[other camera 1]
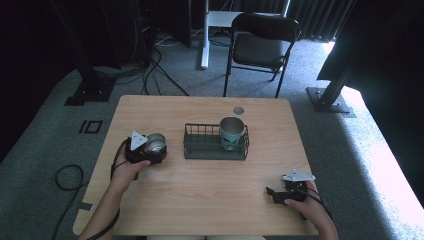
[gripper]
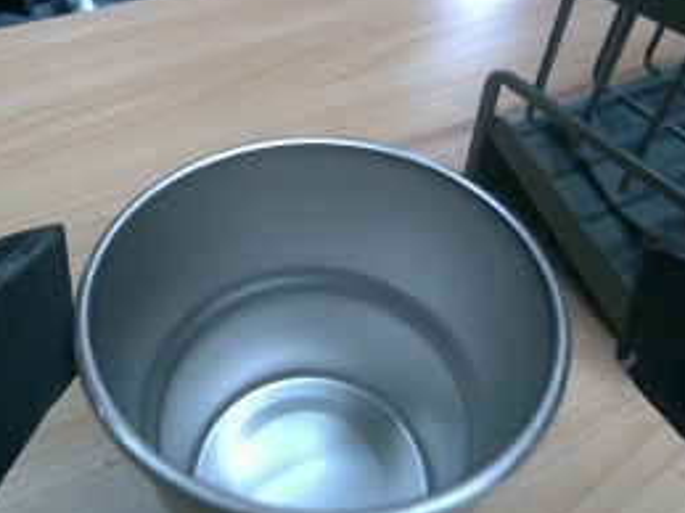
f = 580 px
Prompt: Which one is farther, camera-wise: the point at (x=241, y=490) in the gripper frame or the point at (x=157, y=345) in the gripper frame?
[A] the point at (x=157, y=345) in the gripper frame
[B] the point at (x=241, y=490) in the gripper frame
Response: B

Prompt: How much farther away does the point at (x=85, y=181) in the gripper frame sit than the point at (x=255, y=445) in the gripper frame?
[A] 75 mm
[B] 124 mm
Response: A

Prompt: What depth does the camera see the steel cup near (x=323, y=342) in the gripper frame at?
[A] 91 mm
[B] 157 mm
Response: B

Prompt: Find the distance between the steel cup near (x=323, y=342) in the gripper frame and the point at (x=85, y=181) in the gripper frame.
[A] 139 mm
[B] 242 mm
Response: A

